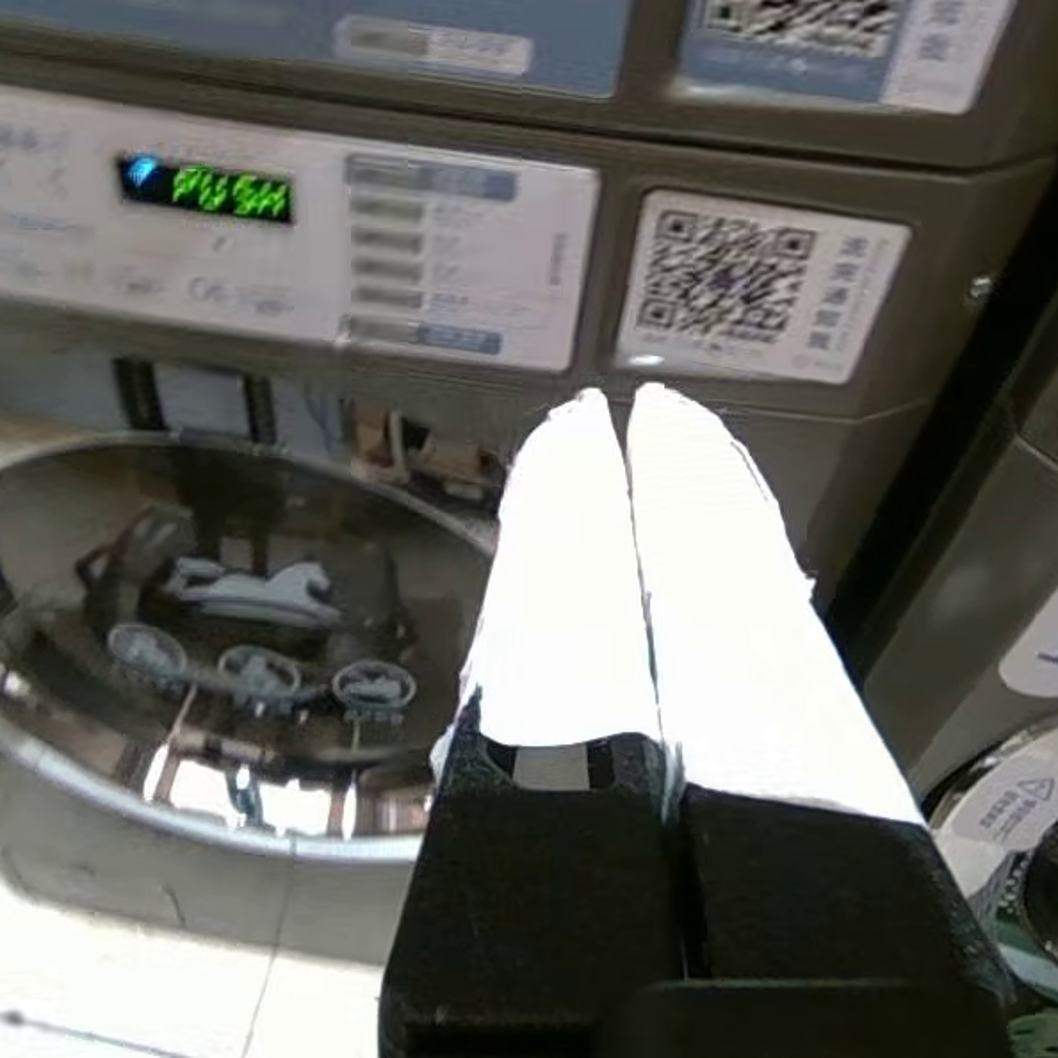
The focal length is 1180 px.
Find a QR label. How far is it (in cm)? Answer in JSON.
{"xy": [763, 276], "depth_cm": 46.6}
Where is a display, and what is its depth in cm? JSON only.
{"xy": [193, 187], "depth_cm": 45.1}
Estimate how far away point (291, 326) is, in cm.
50.0
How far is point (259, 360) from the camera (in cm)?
52.0
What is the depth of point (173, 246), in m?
0.473
